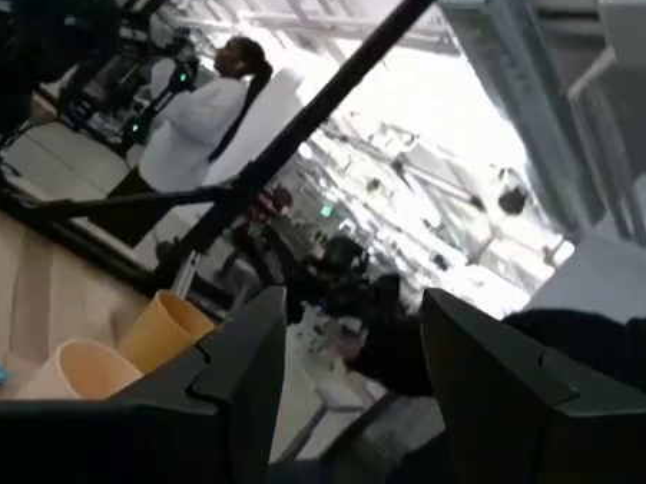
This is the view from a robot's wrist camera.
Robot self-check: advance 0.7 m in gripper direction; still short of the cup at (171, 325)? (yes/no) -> No.
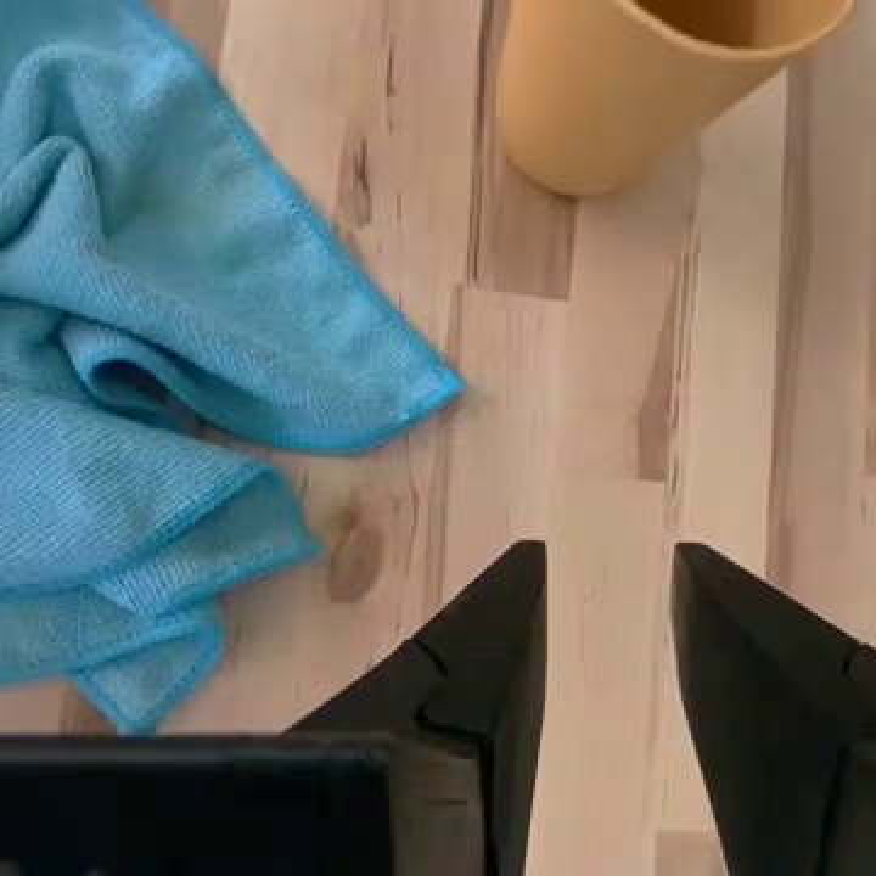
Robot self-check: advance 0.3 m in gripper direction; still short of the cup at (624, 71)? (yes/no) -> No.
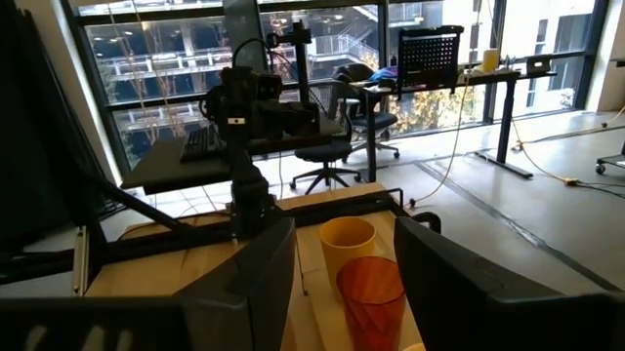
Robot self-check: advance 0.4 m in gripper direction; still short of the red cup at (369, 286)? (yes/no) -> No.
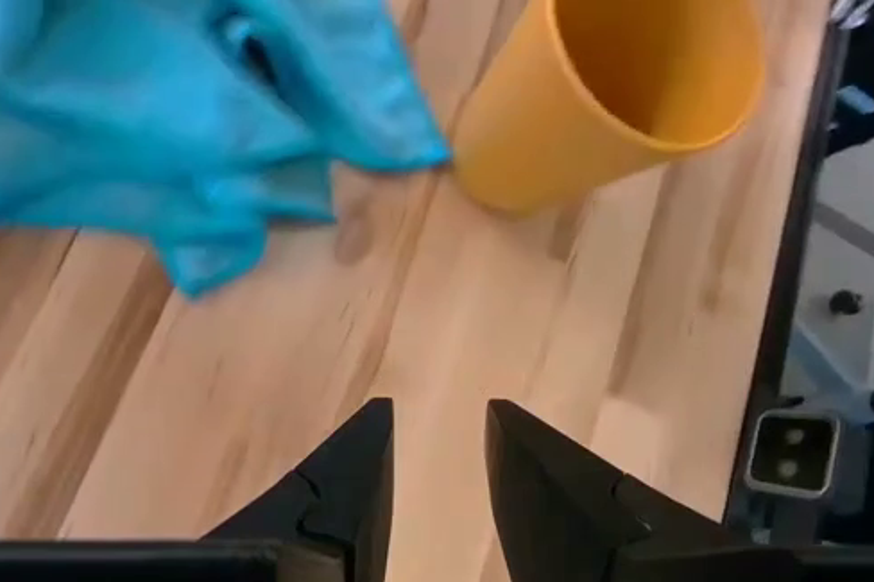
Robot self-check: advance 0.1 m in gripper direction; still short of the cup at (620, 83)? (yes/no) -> Yes.
